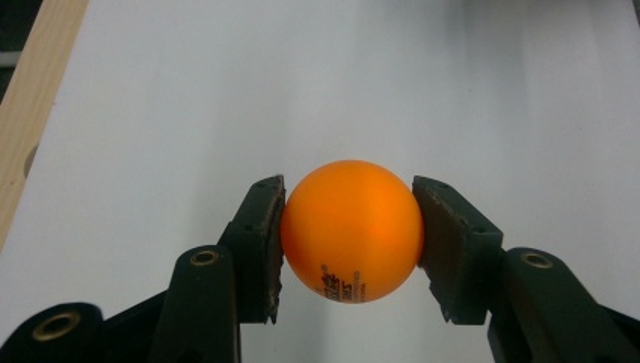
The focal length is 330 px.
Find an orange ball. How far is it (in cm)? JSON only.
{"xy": [352, 230], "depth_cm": 7.1}
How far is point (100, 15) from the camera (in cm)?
35.6
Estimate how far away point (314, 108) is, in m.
0.269
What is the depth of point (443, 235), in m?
0.076
